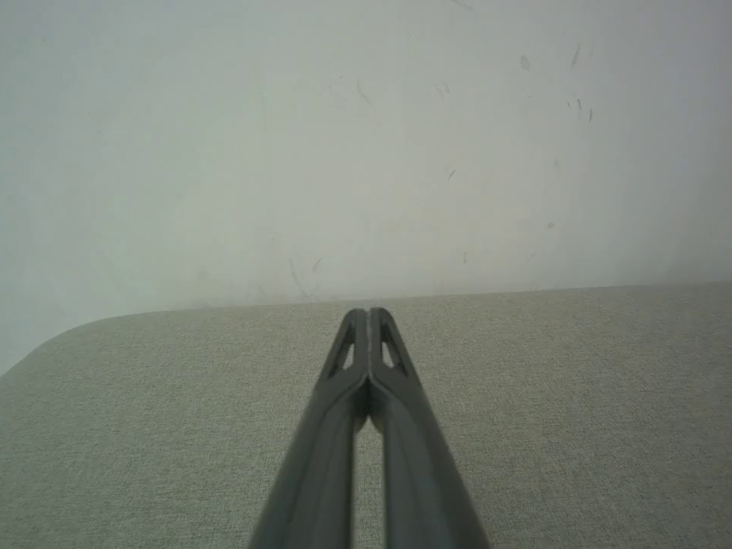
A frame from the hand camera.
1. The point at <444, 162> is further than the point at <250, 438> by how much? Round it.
Around 22 centimetres, I think.
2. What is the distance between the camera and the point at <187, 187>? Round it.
Looks like 51 centimetres.
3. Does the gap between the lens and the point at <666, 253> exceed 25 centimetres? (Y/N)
Y
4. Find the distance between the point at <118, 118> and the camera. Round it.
Roughly 46 centimetres.
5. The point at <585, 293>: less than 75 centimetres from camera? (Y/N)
Y
